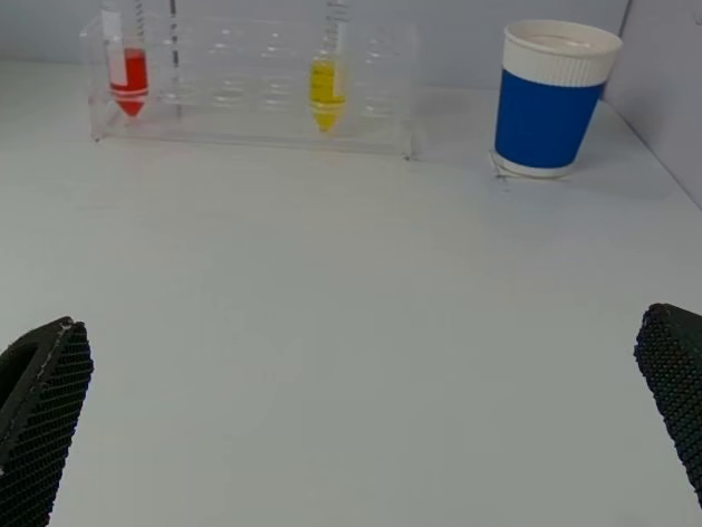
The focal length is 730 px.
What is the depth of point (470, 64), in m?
0.663
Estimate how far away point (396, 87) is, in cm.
53.5
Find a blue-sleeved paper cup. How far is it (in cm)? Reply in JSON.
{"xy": [557, 57], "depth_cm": 45.7}
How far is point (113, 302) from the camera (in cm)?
36.8
